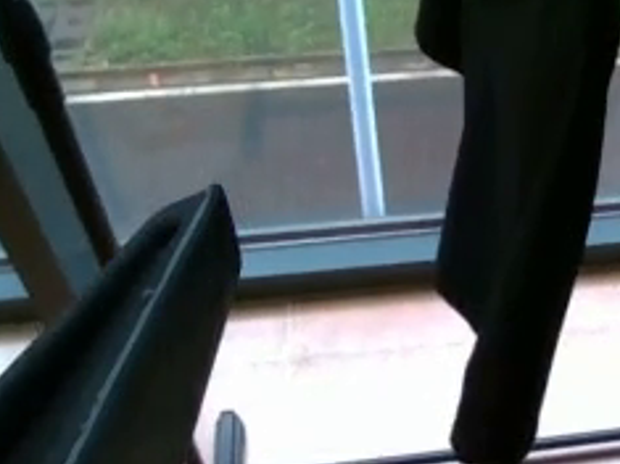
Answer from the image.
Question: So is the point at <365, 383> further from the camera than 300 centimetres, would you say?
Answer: no

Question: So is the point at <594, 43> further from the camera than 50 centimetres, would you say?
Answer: no

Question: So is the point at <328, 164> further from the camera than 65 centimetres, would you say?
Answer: yes

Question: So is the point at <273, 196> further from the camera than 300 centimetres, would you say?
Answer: no

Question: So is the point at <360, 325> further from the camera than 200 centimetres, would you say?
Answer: no

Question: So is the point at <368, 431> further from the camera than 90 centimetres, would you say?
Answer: yes

